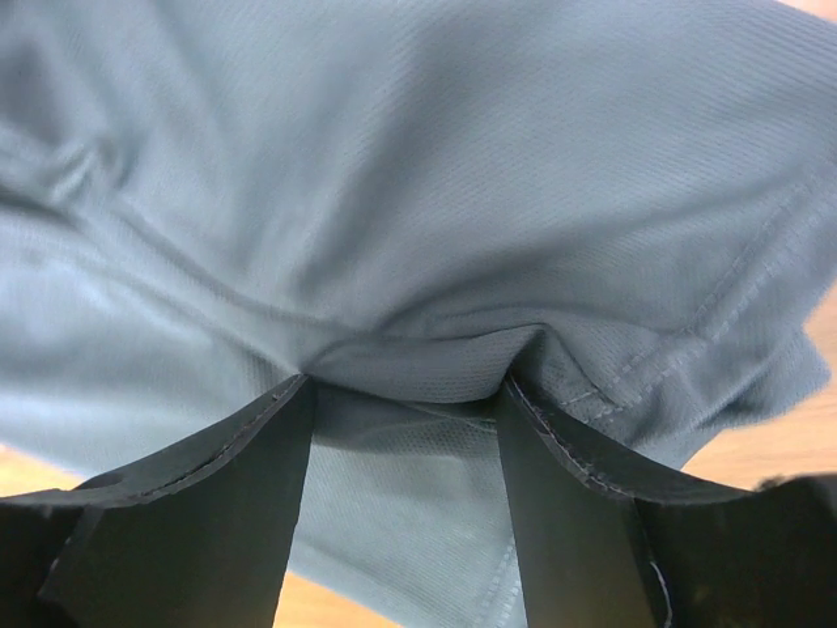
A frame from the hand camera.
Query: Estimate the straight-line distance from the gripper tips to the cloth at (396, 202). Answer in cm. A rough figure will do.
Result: 5 cm
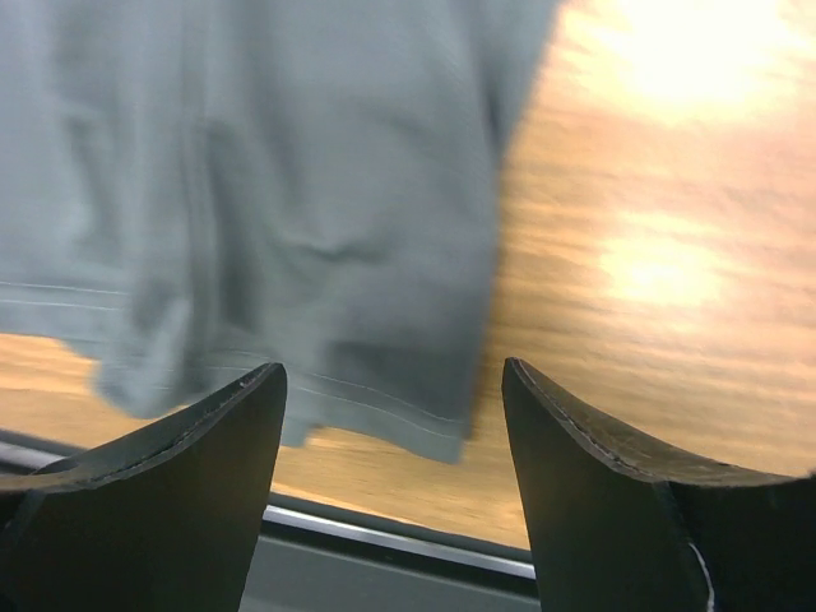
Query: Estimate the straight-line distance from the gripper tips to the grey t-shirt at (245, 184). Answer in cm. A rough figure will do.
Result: 8 cm
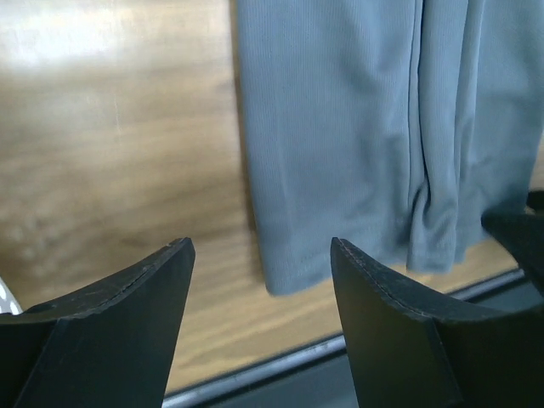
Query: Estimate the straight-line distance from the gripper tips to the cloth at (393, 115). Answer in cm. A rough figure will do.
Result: 11 cm
